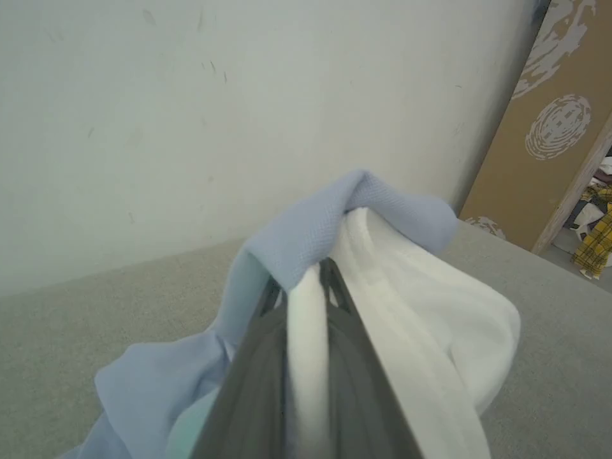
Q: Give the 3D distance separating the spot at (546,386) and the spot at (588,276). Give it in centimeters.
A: ~120.3 cm.
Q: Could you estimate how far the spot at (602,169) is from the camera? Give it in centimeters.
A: ~111.1 cm.
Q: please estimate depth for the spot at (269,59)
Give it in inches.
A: ~17.7 in.
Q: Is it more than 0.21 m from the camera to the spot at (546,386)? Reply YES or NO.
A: YES.
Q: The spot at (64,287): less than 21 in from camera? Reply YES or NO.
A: YES.
